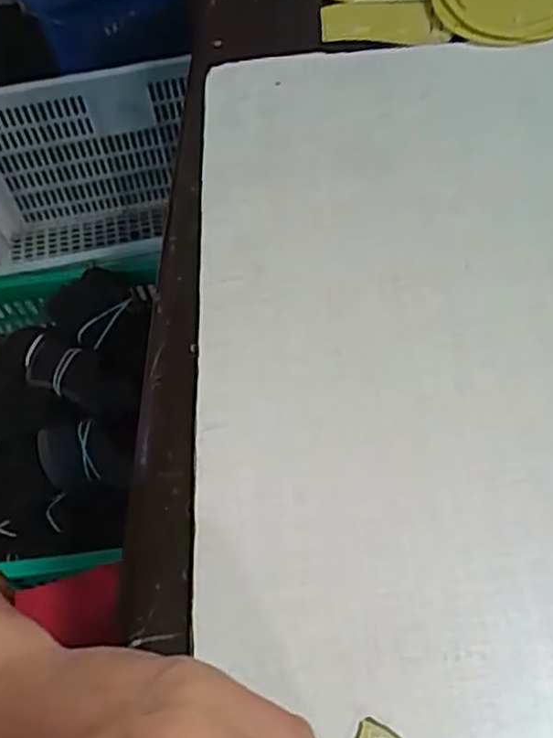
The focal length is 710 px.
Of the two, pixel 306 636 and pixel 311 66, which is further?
pixel 311 66

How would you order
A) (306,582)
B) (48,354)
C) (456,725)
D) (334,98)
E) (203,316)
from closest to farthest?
(456,725) < (306,582) < (203,316) < (334,98) < (48,354)

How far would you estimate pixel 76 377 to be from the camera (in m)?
0.930

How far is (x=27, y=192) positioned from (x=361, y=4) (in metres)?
1.070

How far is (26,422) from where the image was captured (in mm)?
884

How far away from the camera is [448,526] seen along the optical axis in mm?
269

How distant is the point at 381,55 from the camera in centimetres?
44.4

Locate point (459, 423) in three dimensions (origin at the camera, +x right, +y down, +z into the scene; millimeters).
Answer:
(76, 23, 293)

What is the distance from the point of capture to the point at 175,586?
269 millimetres

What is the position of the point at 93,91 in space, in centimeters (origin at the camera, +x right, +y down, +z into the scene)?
(-32.7, -49.6, 128.5)

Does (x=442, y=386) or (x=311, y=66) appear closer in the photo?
(x=442, y=386)

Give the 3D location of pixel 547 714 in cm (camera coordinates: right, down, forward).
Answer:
(8.9, 11.4, 23.1)

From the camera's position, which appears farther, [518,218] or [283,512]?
[518,218]

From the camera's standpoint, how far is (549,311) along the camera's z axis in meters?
0.323

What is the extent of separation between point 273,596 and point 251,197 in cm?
21.7

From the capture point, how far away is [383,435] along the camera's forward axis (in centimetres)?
29.4

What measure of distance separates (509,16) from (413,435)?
0.303m

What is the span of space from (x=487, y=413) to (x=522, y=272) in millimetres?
81

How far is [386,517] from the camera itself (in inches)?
10.71

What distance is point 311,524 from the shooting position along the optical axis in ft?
0.894

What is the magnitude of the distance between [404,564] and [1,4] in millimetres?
2168

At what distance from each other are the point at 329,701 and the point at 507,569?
80 mm

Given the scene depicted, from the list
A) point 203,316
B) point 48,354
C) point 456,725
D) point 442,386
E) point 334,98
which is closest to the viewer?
point 456,725
